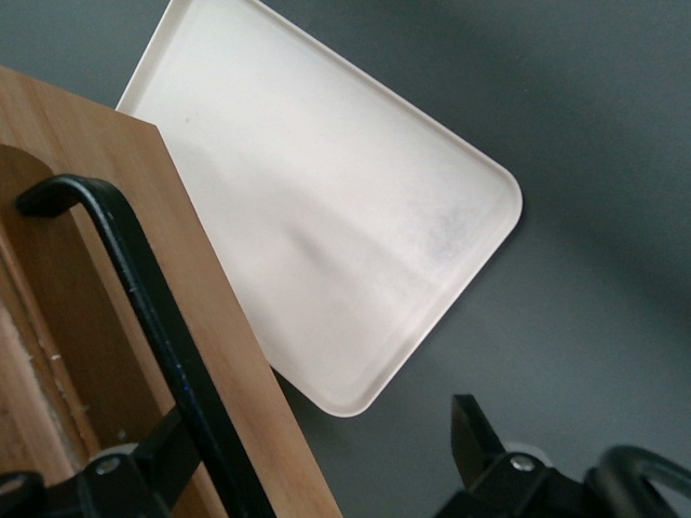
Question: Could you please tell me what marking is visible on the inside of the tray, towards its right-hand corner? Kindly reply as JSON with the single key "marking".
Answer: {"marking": "faint grey smudge"}

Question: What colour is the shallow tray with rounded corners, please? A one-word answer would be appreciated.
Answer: White

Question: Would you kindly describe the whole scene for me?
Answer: A shallow, empty white tray with rounded corners lies on a plain dark grey surface. On the left, a wooden object with a curved black bar partly covers the tray from this viewpoint. Black mechanical parts with screws show along the bottom edge.

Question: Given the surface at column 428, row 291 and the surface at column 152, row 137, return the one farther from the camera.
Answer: the surface at column 428, row 291

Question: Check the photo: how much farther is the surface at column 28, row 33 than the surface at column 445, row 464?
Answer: approximately 7.5 centimeters

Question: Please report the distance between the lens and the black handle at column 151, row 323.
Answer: approximately 12.0 centimeters

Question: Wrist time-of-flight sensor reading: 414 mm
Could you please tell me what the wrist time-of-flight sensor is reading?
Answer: 414 mm

